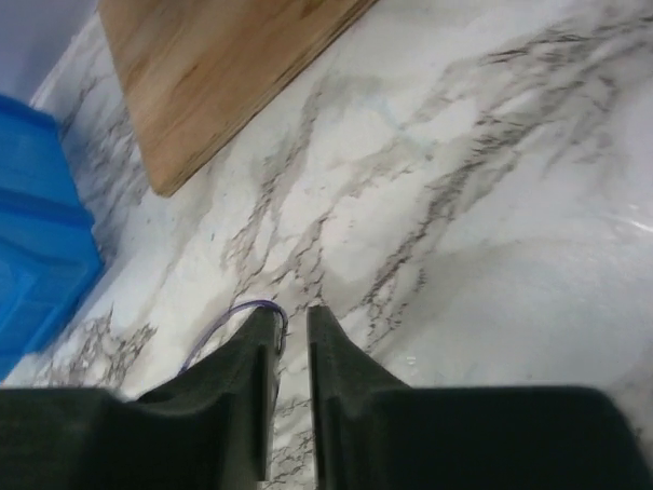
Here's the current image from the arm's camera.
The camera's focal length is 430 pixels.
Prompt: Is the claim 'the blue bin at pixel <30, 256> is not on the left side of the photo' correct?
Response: No.

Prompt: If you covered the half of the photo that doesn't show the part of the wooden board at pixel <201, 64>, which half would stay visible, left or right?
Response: Left.

